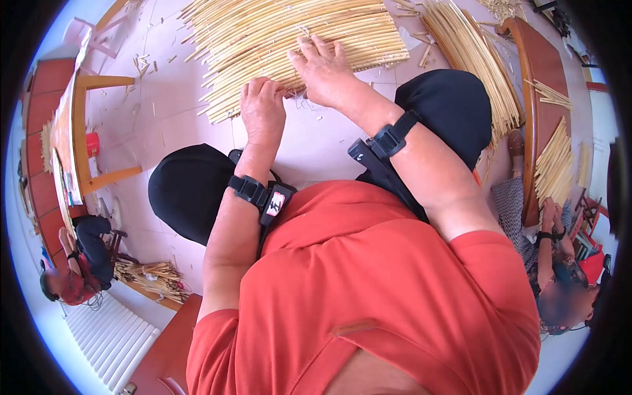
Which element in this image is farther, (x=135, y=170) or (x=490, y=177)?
(x=135, y=170)

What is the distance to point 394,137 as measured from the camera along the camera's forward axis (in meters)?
0.242

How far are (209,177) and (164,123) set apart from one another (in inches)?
25.31

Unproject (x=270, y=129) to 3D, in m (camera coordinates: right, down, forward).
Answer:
(-0.072, -0.095, 0.312)

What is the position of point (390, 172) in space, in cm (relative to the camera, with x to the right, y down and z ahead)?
(11.3, -2.4, 29.0)

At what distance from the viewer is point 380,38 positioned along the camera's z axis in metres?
0.292

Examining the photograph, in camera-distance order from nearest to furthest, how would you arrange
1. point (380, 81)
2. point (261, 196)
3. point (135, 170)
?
point (261, 196) < point (380, 81) < point (135, 170)

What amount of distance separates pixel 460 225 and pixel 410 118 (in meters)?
0.152

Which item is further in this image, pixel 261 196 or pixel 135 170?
pixel 135 170

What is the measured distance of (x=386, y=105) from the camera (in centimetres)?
23.9

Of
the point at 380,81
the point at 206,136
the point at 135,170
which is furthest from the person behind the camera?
the point at 135,170

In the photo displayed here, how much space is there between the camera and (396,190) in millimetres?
319

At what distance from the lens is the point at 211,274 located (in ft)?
0.813

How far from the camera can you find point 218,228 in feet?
0.964

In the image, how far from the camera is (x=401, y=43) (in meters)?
0.291

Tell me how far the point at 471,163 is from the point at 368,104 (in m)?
0.208

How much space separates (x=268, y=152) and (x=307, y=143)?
0.379 m

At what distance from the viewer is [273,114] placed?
1.015 ft

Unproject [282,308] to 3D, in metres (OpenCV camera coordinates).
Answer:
(-0.031, 0.115, 0.169)

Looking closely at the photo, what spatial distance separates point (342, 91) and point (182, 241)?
1.059 metres

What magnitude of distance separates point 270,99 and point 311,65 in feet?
0.280

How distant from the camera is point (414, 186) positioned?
0.881ft
